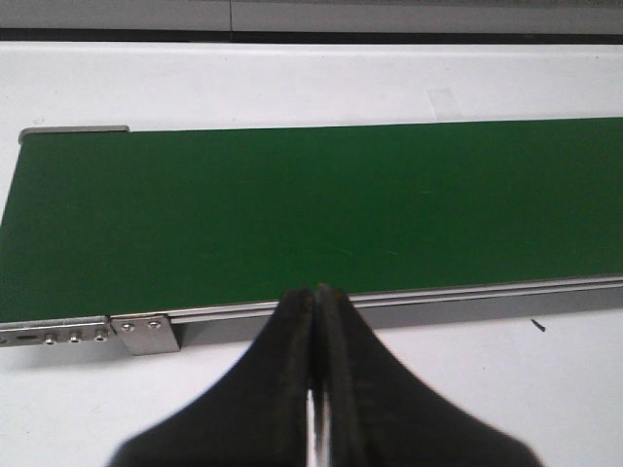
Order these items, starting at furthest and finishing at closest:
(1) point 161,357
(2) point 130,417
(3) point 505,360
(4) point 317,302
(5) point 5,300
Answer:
(3) point 505,360, (1) point 161,357, (2) point 130,417, (5) point 5,300, (4) point 317,302

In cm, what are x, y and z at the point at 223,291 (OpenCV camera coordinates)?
(-5.7, 5.1, 30.6)

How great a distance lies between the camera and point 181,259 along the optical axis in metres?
0.316

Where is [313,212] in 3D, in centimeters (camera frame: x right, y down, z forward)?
(0.1, 0.1, 34.5)

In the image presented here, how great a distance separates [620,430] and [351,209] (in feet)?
0.830

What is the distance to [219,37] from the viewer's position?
54.2 cm

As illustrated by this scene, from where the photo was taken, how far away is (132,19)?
516mm

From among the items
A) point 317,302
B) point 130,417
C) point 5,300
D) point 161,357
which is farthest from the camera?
point 161,357

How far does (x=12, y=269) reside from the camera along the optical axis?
11.82 inches

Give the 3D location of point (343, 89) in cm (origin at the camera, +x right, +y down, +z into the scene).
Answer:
(3.3, -13.2, 51.6)

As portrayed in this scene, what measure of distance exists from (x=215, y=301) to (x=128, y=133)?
6.18 inches

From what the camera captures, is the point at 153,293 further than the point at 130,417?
No

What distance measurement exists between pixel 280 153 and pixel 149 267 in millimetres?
131

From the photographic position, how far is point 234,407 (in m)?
0.068

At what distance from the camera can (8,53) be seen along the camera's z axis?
49.8 cm

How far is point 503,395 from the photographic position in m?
0.355

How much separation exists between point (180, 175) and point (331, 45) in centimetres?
28.7

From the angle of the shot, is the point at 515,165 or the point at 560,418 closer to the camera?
the point at 560,418

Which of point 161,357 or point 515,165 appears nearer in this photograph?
point 161,357

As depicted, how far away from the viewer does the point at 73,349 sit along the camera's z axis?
0.345 meters

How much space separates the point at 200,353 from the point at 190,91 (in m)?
0.271

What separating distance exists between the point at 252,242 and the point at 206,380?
0.106 m

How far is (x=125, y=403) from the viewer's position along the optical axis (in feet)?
1.079
